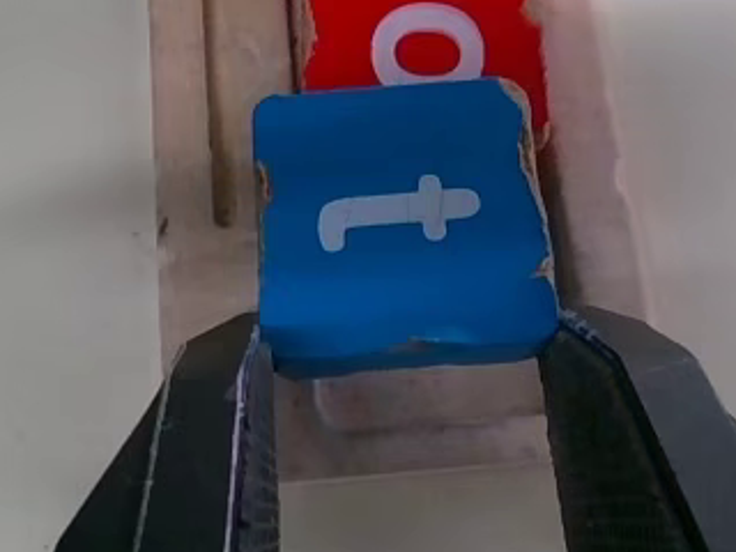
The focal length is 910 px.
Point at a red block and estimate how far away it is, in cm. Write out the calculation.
Location: (408, 5)
Opposite edges: (300, 34), (539, 34)
Size in pixels = 539 - 300 = 239 px
Actual size ≈ 3.1 cm
Distance = focal length × actual size / size in pixels = 910 × 3.1 / 239 = 11.8 cm
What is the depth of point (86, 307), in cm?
11.9
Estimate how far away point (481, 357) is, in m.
0.094
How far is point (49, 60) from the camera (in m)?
0.129
